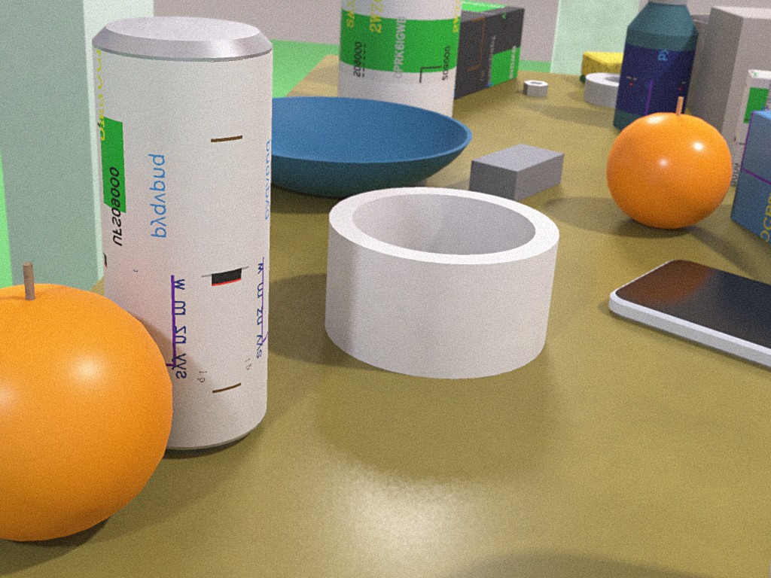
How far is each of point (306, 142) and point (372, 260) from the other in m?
0.305

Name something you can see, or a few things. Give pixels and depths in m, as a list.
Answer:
- bowl [358,141]: 0.678 m
- block [516,172]: 0.598 m

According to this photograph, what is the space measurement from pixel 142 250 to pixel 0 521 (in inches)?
3.42

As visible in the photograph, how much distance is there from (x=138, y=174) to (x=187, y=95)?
0.092ft

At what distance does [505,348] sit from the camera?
39.5cm

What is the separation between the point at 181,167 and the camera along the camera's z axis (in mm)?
290

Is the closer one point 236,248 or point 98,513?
point 98,513

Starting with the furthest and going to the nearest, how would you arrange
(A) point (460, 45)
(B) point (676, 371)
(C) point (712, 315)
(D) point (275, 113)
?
1. (A) point (460, 45)
2. (D) point (275, 113)
3. (C) point (712, 315)
4. (B) point (676, 371)

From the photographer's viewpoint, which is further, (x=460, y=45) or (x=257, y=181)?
(x=460, y=45)

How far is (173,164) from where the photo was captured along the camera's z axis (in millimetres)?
290

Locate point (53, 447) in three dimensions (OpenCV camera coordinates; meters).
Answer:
(-0.083, 0.040, 0.254)

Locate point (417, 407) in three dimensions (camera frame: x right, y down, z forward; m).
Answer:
(0.012, 0.043, 0.370)

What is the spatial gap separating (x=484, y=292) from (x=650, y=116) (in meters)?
0.239

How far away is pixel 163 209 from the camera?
295mm

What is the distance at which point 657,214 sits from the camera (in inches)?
21.90

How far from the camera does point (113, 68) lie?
0.284 m

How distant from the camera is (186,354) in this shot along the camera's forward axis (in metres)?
0.314

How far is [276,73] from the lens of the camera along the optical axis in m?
4.345
